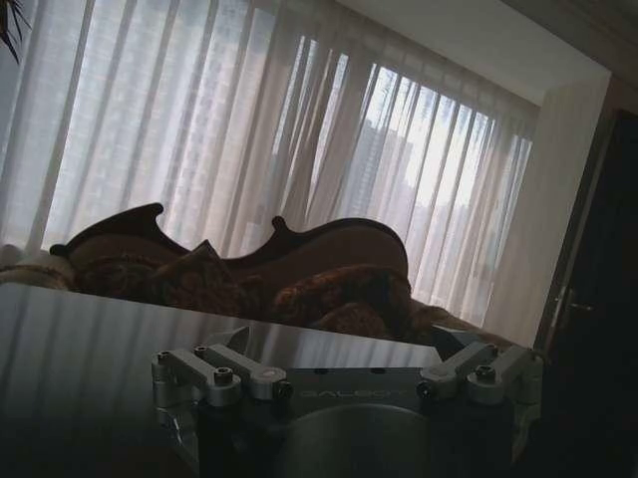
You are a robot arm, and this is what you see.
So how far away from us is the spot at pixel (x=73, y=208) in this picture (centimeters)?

206.8 centimeters

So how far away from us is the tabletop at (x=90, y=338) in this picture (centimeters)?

40.3 centimeters

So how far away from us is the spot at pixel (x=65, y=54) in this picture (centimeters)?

196.6 centimeters

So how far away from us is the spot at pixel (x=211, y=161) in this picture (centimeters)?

230.0 centimeters

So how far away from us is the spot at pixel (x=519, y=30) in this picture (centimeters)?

200.8 centimeters

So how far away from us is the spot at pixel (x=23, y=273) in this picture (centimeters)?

119.1 centimeters

